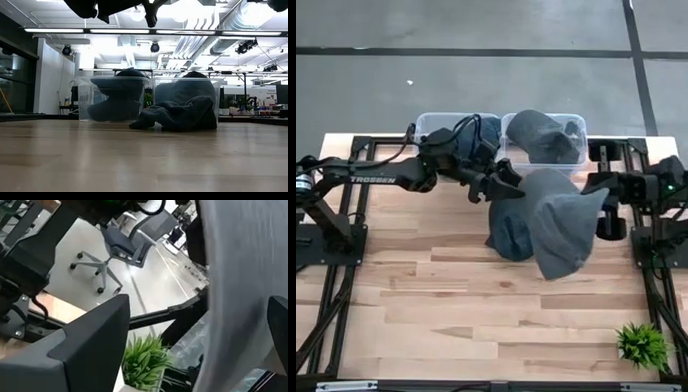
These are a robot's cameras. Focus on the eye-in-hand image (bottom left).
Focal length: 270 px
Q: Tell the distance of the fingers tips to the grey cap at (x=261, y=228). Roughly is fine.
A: 4 centimeters
